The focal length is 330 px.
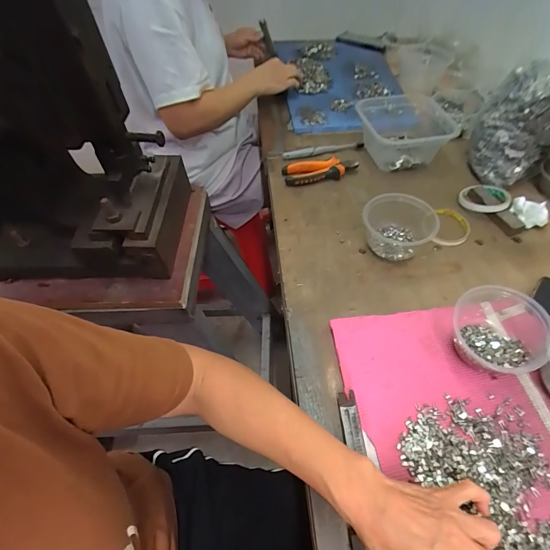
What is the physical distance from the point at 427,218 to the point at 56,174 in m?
0.571

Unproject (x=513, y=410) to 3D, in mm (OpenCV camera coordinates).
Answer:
(285, 161, 346)

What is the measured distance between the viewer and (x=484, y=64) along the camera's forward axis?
777mm

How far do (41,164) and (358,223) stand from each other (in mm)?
469

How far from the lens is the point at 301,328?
0.456 metres

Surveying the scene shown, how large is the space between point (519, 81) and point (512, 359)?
0.501 metres

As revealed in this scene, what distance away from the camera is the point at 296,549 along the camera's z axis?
0.459m

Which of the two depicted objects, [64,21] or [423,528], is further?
[64,21]

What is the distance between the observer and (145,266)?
55.2 cm

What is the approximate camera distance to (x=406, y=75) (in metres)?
0.966

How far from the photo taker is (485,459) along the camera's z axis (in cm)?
31.4

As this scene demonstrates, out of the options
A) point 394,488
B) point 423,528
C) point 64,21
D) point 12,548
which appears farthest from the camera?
point 64,21

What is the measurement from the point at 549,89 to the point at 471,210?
0.216m

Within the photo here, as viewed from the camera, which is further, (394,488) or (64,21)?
(64,21)

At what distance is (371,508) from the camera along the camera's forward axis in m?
0.249

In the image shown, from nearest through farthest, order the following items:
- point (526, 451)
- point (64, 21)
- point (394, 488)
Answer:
point (394, 488) < point (526, 451) < point (64, 21)

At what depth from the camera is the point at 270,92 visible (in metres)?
0.899

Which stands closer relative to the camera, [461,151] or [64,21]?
[64,21]

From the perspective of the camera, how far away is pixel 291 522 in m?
0.470

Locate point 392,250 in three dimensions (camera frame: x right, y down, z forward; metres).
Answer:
(0.193, -0.036, 0.515)

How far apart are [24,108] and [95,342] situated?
0.313 metres

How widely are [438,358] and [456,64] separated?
836mm

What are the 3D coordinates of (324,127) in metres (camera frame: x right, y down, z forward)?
(0.121, -0.328, 0.772)
